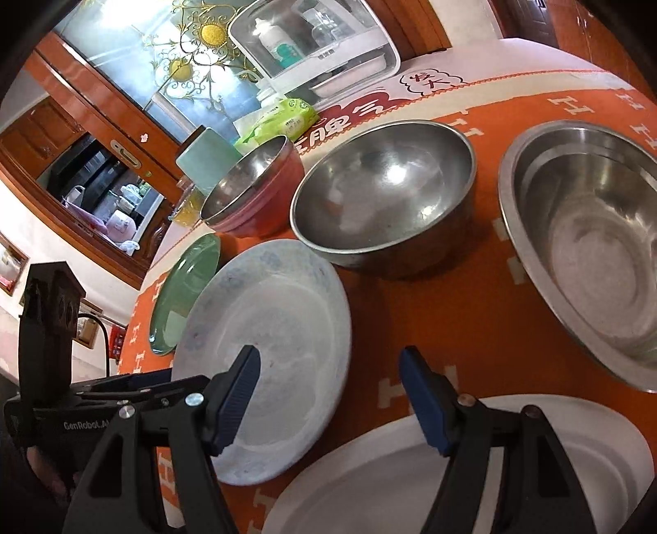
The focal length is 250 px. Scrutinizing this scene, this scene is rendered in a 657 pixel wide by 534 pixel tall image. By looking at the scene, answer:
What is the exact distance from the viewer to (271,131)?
34.5 cm

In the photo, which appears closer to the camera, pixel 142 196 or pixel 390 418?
pixel 390 418

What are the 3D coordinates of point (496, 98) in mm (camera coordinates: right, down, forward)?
(194, -215, 182)

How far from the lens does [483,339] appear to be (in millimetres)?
107

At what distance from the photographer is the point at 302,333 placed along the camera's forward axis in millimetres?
162

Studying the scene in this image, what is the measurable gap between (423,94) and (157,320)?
0.505 m

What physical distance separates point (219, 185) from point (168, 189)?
2.193 ft

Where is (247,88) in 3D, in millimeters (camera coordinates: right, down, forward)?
(-212, -501, 478)

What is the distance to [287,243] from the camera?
0.180m

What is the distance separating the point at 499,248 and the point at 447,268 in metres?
0.035

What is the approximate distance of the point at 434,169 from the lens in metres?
0.128

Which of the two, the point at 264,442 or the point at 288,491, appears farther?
the point at 264,442

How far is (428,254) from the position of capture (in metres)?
0.109

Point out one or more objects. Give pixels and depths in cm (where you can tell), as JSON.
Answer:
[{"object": "white appliance", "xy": [320, 44]}, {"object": "white plate", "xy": [410, 484], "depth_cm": 8.0}]

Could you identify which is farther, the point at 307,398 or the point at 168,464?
the point at 168,464

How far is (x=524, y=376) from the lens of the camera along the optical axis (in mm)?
86

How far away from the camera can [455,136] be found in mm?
108

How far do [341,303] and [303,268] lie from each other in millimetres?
57
